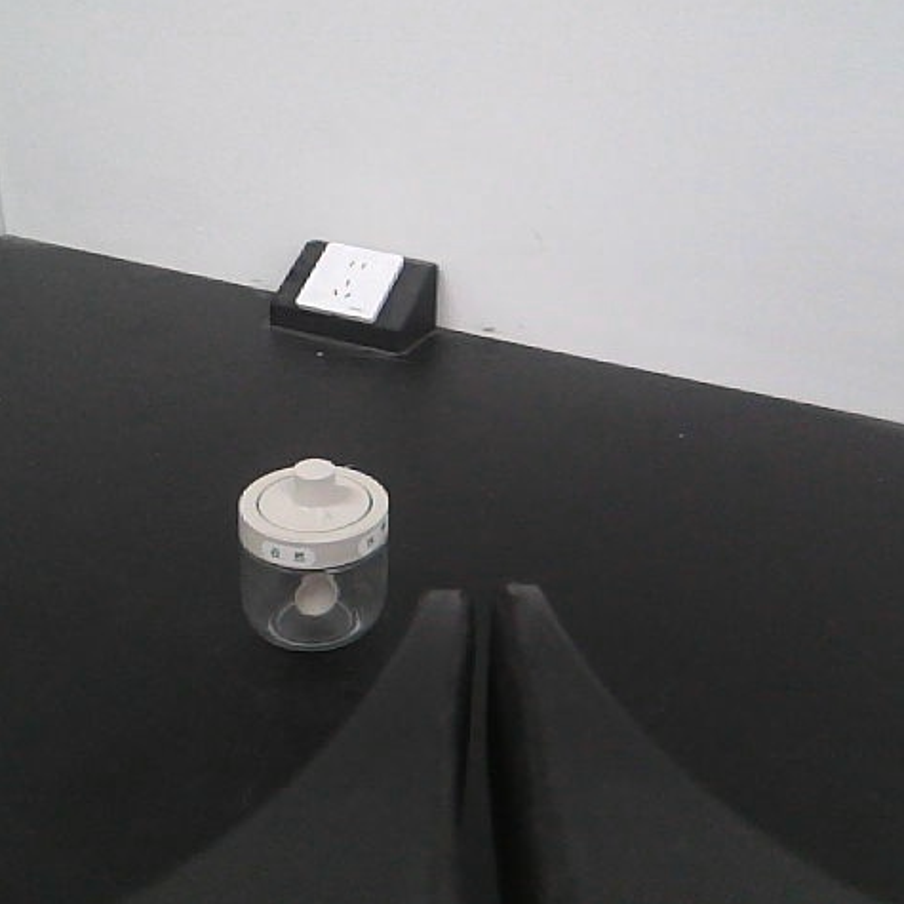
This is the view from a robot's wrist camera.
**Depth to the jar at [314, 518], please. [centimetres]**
48.9

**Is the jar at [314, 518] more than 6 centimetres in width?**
Yes

